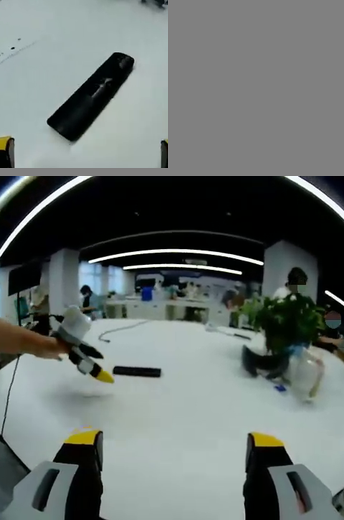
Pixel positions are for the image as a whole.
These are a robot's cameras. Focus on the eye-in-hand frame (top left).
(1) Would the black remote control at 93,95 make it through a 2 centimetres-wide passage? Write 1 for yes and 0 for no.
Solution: 0
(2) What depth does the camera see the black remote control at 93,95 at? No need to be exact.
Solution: The black remote control at 93,95 sits about 0.18 metres away.
